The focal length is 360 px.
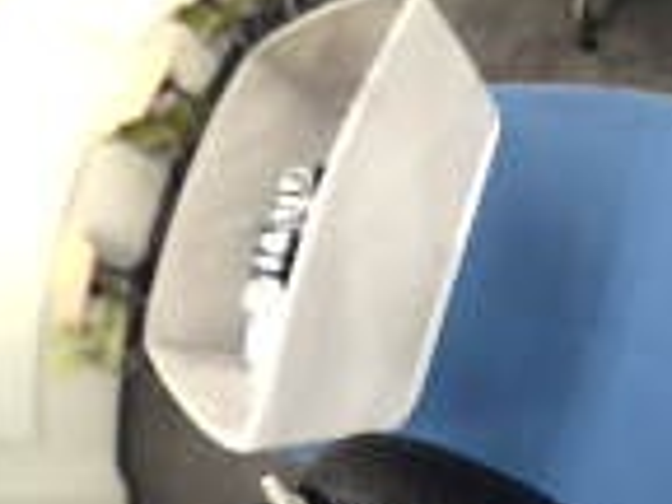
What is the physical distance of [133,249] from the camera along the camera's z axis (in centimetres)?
242.4

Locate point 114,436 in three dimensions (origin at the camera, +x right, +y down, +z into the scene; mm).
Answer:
(-1749, 1332, 2352)

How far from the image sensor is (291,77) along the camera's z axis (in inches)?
14.44

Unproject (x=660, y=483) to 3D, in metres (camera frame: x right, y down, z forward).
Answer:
(0.230, 0.166, 0.160)

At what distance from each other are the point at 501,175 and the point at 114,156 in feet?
8.458

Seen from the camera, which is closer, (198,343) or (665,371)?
(665,371)

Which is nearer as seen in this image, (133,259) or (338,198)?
(338,198)

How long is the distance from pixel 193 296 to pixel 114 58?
2.591 m

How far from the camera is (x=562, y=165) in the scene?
282 millimetres

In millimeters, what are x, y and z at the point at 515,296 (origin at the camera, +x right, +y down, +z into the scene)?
(151, 36, 280)

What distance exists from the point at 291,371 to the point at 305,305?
0.131 feet

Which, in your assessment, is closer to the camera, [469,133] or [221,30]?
[469,133]

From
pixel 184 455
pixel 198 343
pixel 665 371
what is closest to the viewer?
pixel 665 371

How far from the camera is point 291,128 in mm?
387

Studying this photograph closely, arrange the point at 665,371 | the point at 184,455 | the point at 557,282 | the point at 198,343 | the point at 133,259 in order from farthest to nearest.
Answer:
1. the point at 133,259
2. the point at 184,455
3. the point at 198,343
4. the point at 557,282
5. the point at 665,371

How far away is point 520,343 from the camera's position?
0.265 m

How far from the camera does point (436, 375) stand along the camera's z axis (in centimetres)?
30.1

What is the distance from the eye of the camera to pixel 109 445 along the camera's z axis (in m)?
2.318

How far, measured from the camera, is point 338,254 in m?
0.217

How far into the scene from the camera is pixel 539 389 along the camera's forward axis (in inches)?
9.63

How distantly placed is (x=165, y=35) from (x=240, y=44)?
56.1cm

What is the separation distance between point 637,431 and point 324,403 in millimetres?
233

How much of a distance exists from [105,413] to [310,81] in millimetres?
2900
